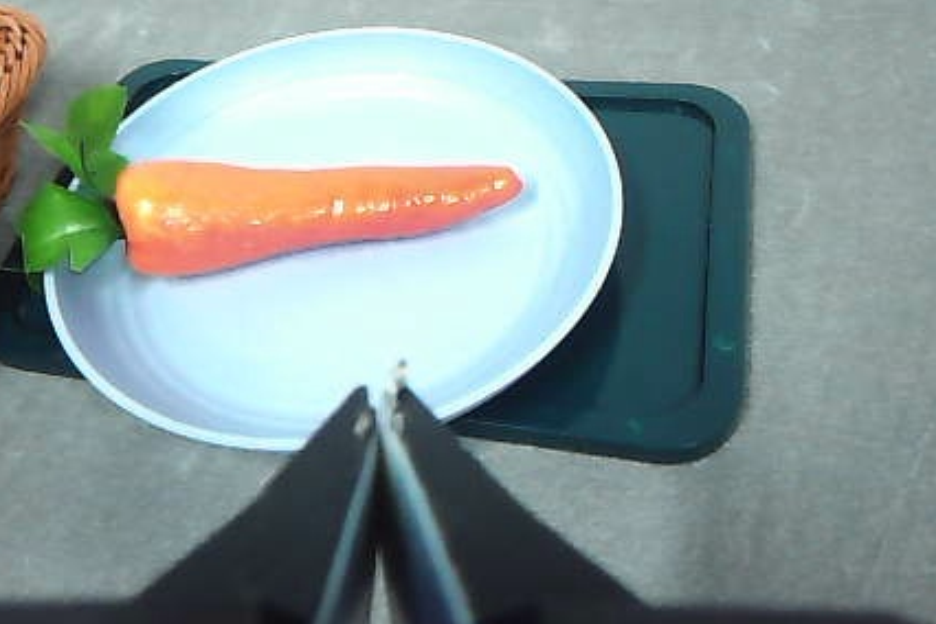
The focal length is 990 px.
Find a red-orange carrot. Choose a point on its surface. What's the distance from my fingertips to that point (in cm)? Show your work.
Where the fingertips would meet: pixel (387, 458), depth ~ 12.3 cm
Red-orange carrot: pixel (194, 218), depth ~ 32.8 cm
Forward = object depth - fingertip depth = 32.8 - 12.3 = 20.5 cm
Right of the fingertips ~ -6.3 cm
Down from the fingertips ~ -3.0 cm
Total distance = sqrt(forward**2 + right**2 + down**2) = sqrt(20.5**2 + (-6.3)**2 + (-3.0)**2) = 21.7 cm
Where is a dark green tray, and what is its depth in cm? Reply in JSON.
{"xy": [642, 383], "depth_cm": 30.8}
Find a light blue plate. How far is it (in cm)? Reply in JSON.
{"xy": [238, 357], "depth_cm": 33.1}
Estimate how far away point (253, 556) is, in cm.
8.5
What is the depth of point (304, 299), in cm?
34.3
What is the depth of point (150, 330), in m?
0.340
